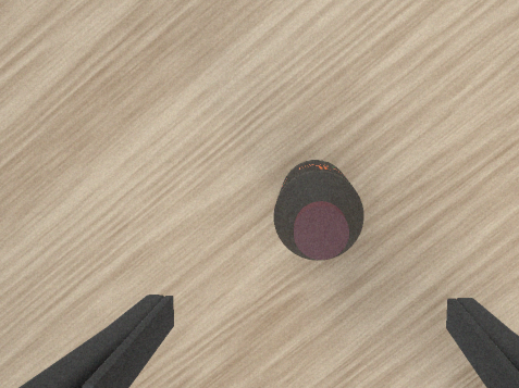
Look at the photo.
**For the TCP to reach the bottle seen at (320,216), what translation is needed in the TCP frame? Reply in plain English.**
Move the gripper 4 mm right, 8 mm up and 101 mm forward.

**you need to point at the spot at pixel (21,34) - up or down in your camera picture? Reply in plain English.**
Shift up, then it points at the spot at pixel (21,34).

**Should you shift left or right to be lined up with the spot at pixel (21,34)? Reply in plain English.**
Easy: left.

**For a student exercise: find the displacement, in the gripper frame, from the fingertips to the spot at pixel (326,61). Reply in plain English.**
Travel 12 mm right, 111 mm up and 226 mm forward.

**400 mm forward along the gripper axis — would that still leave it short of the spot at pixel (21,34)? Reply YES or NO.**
NO

